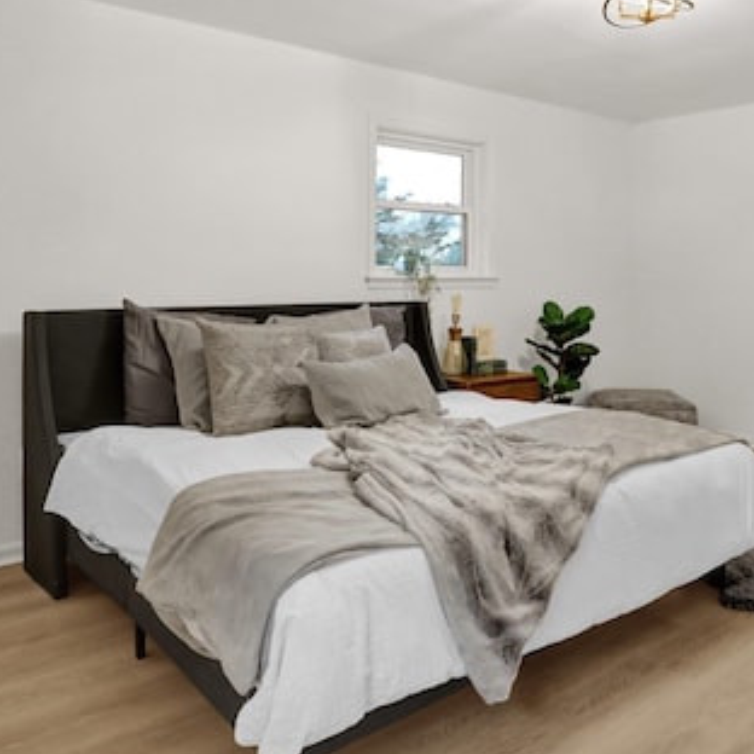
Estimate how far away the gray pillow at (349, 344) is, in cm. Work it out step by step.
Edges: (316, 349), (389, 340)
Real size ≈ 31.8 cm
Apparent size = √((389 − 316)² + (349 − 340)²) = 74 px
Focal length ≈ 780 px
Depth = focal length × real size / apparent size = 780 × 31.8 / 74 = 335.2 cm
